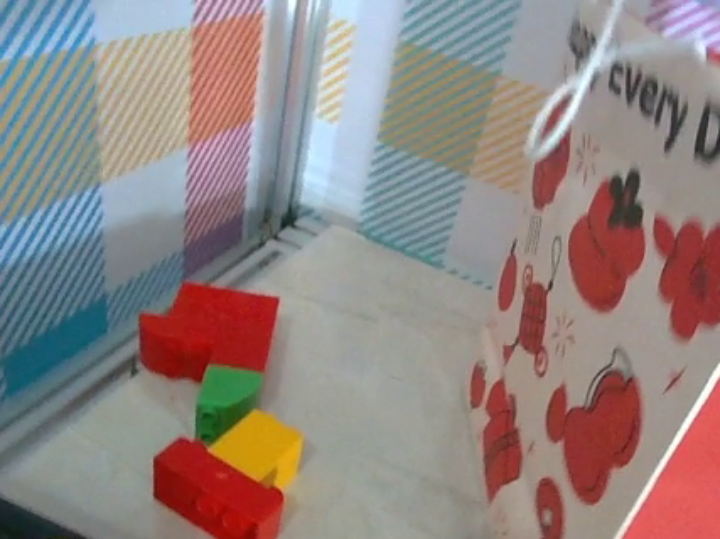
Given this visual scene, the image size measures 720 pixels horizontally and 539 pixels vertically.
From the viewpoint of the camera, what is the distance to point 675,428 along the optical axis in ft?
0.64

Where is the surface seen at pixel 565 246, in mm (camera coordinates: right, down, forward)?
(93, -10, 294)

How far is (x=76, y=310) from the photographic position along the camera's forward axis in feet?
1.54

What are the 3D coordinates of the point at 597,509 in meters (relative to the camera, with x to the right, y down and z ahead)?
(0.089, 0.090, 0.235)

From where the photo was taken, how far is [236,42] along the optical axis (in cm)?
52.4

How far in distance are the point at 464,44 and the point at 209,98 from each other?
7.82 inches

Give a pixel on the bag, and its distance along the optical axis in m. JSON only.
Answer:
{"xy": [687, 374], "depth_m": 0.194}

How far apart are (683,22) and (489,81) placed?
145 mm

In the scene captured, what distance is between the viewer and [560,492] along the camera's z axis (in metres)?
0.27

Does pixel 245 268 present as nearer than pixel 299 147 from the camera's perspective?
Yes

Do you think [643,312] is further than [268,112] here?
No

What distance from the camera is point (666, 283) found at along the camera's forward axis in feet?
0.70

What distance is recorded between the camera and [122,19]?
409 mm

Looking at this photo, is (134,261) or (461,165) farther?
(461,165)

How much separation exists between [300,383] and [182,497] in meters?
0.12

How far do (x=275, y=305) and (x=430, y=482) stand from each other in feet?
0.50

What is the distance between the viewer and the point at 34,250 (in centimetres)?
41.3

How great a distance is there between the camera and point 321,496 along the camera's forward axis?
0.35m
